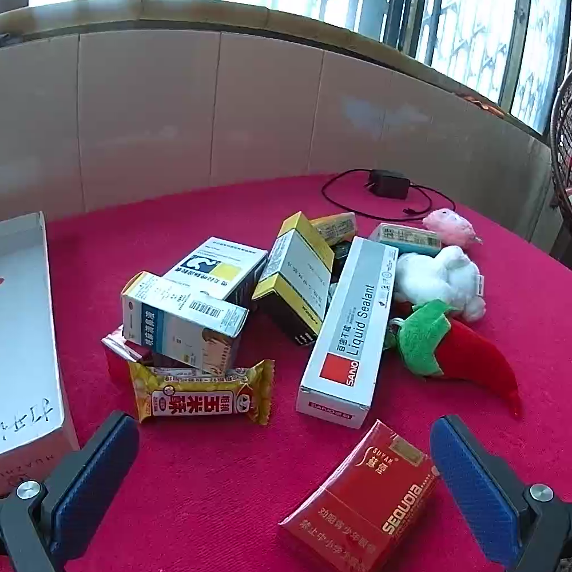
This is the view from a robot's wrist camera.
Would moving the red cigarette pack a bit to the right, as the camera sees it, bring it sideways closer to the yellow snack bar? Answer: No.
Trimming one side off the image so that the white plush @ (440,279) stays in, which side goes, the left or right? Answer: Left.
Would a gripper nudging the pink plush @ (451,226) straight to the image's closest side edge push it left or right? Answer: Right.
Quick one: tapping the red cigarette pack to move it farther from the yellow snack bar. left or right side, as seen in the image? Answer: Left.
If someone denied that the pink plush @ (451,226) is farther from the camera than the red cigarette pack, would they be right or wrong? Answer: Wrong.
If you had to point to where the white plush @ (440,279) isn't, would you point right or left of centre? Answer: Left.
